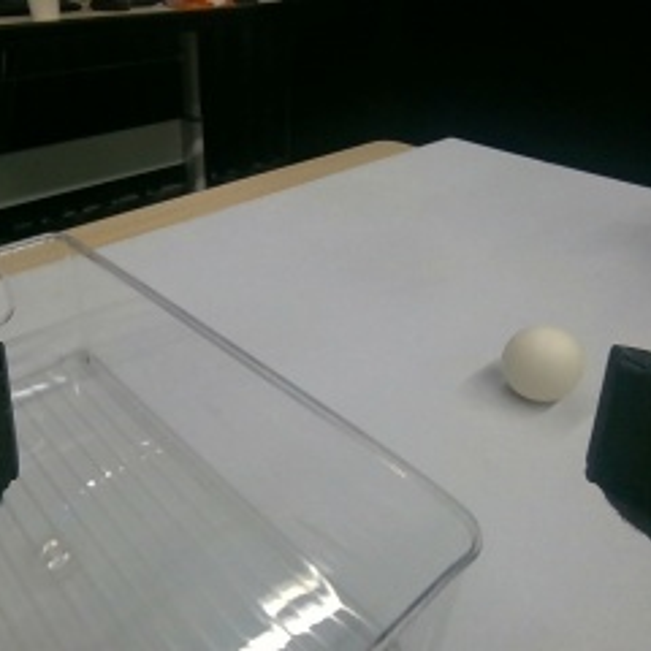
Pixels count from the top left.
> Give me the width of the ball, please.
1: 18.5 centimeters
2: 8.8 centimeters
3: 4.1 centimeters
3: 4.1 centimeters
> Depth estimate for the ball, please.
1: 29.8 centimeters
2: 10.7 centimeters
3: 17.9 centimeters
1: 29.8 centimeters
